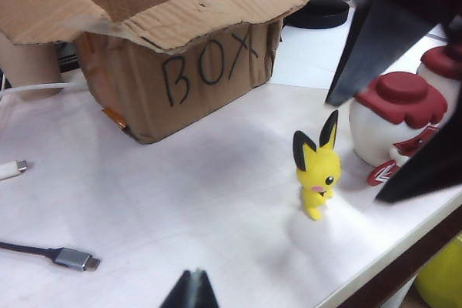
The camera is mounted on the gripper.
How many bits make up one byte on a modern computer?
Eight bits
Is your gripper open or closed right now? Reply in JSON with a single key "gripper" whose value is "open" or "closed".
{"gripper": "open"}
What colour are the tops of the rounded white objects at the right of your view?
Red
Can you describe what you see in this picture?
A small yellow figurine with black-tipped ears stands on a pale table, with an open cardboard box, some cable ends and red-and-white rounded objects around it, and dark gripper parts at the edges of the view.
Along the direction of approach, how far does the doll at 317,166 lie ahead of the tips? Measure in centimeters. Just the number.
13.1
